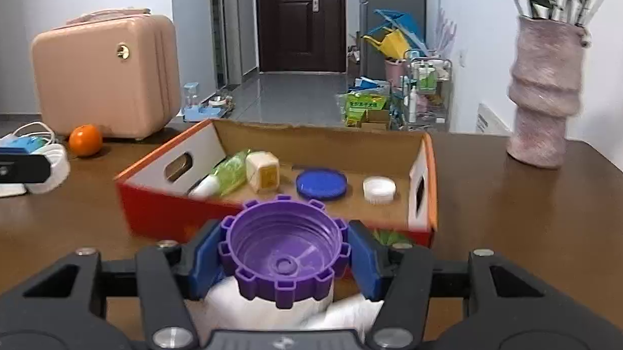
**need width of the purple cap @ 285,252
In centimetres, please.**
4.2 cm

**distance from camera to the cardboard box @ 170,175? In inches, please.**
18.5 in

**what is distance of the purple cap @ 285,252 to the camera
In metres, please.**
0.133 m

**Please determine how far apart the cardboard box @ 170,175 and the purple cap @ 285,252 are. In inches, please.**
14.5 in

